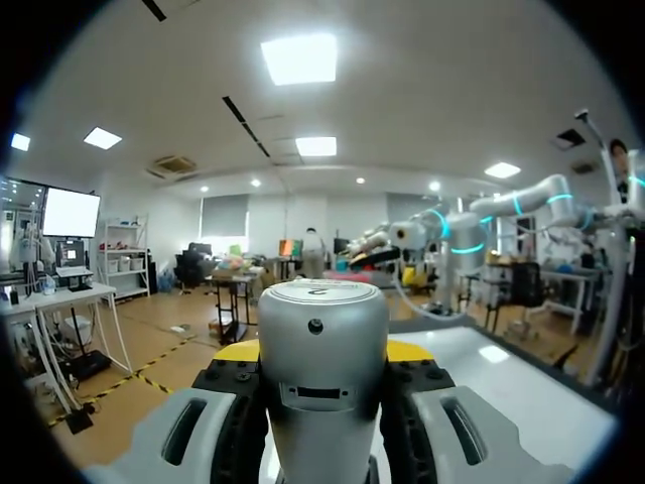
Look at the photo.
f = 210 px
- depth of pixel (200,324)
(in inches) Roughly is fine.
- Approximately 95 inches.
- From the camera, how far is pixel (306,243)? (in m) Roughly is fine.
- Approximately 4.41 meters.
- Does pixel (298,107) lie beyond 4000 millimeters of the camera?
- No.
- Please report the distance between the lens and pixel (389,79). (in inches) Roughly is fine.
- Approximately 59 inches.
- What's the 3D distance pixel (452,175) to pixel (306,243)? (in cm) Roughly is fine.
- Approximately 349 centimeters.
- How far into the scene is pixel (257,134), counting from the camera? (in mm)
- Approximately 2597 millimeters.
